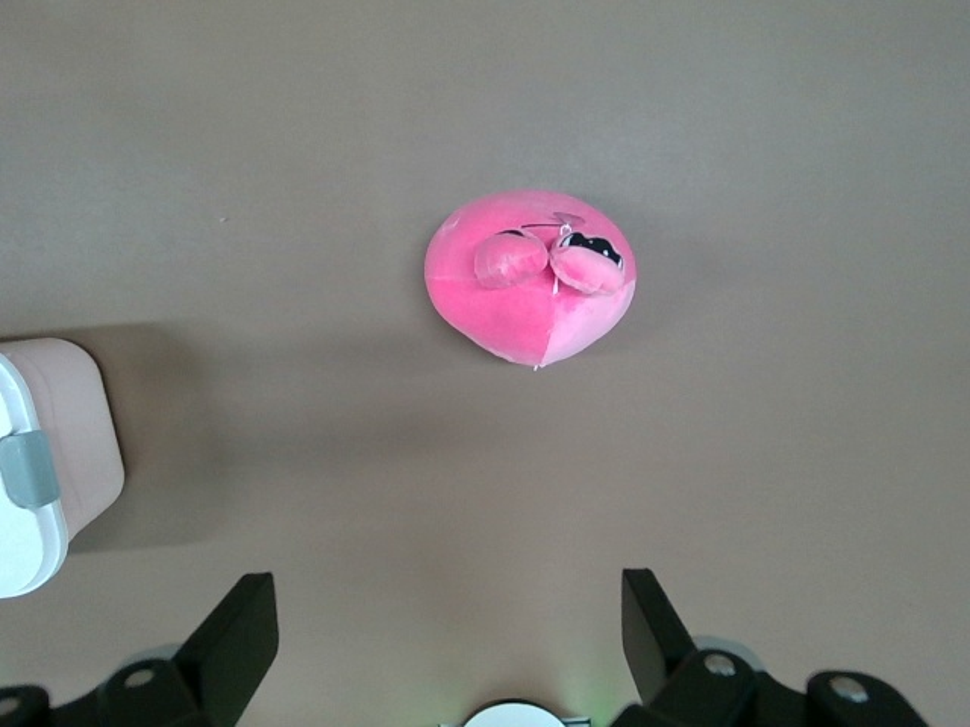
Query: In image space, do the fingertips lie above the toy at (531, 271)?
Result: No
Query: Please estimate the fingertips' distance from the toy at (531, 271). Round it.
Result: Approximately 28 centimeters
